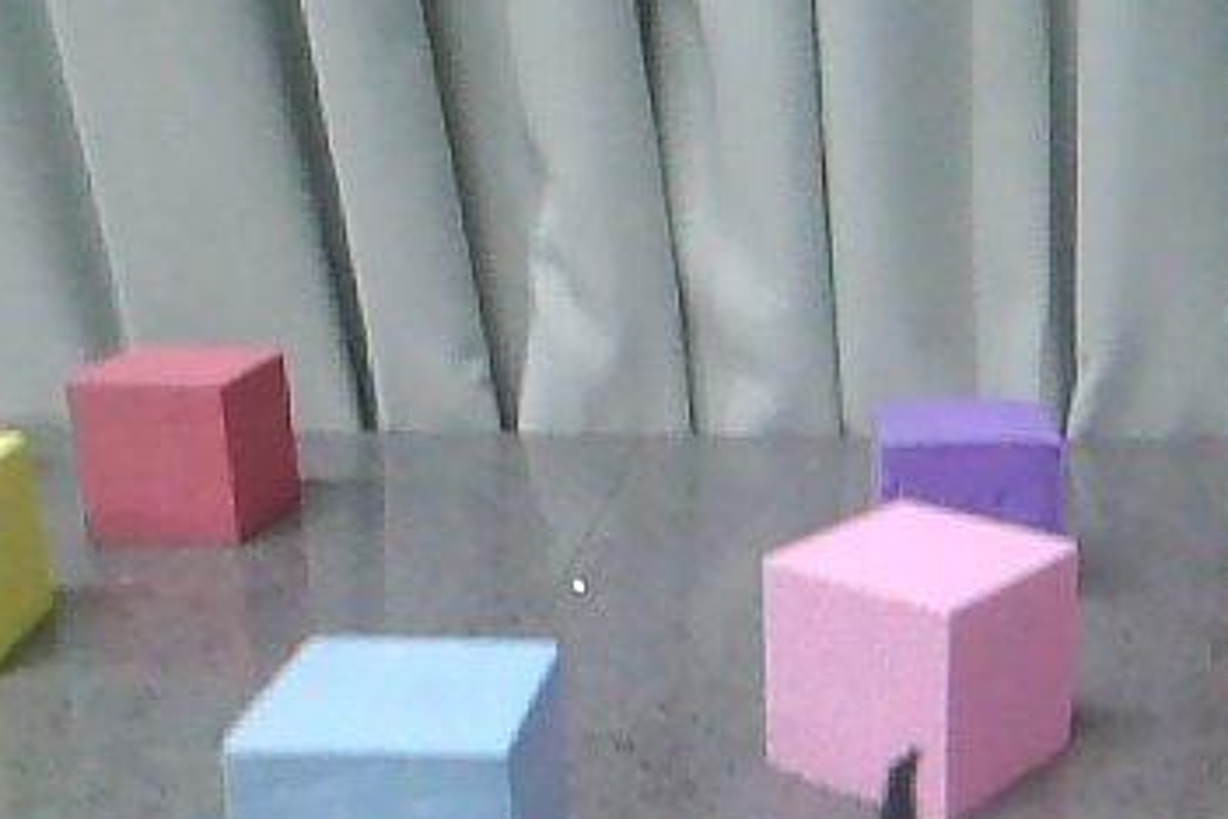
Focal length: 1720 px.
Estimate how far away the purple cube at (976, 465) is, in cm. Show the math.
Actual size ≈ 6.0 cm
Endpoints: (879, 465), (1061, 465)
Size in pixels = 1061 - 879 = 182 px
Depth = focal length × actual size / size in pixels = 1720 × 6.0 / 182 = 56.7 cm
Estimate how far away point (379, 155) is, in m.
0.75
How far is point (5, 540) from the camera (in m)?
0.55
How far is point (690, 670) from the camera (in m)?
0.54
